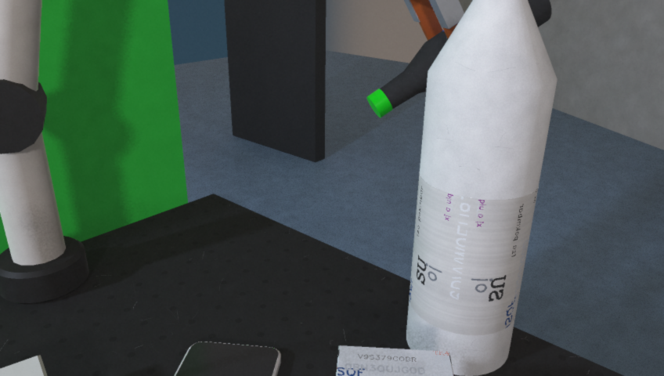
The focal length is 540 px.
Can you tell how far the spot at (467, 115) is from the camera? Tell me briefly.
35.4 cm or so.
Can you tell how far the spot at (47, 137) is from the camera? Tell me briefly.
64.8 cm or so.
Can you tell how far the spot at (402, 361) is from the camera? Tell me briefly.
33.7 cm or so.
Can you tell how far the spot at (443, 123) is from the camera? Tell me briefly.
36.8 cm or so.
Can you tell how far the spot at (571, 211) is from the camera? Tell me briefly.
229.3 cm or so.
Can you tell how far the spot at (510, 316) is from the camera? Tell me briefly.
42.3 cm or so.
